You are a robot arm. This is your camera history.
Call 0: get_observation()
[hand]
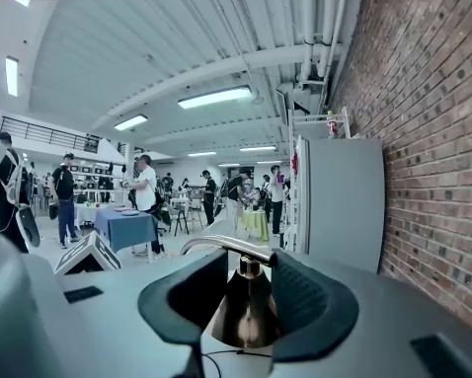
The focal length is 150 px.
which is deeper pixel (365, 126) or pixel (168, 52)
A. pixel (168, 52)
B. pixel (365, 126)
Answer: A
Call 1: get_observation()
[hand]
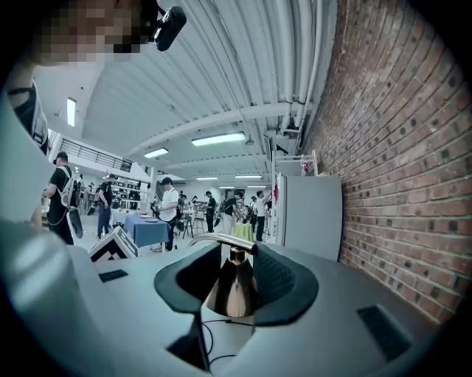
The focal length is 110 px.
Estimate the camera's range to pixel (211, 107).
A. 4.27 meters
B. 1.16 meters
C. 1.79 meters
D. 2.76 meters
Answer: C
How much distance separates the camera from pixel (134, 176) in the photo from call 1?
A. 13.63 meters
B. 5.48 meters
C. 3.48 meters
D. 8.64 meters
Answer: C
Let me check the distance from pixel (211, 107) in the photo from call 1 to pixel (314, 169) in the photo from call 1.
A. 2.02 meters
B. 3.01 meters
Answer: A
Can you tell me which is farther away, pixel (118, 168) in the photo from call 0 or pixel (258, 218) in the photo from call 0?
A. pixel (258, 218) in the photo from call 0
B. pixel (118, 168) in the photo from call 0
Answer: B
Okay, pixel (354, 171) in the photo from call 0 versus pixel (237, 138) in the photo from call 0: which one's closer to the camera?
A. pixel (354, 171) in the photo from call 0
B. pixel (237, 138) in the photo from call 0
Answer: A
